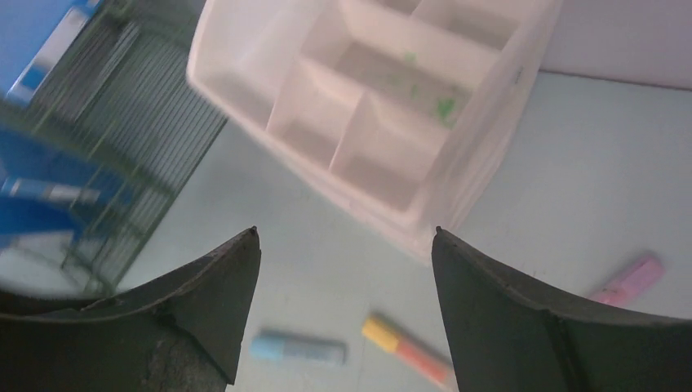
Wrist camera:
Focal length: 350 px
Which way is the blue marker at 272,347, left or right of the gripper jaws?
Answer:
Left.
my fingertips and the orange marker at 392,342: how far apart?
Answer:
~28.7 centimetres.
Which way must you shift to be aligned with the pink marker at 623,289: left or right?
Answer:
Right.
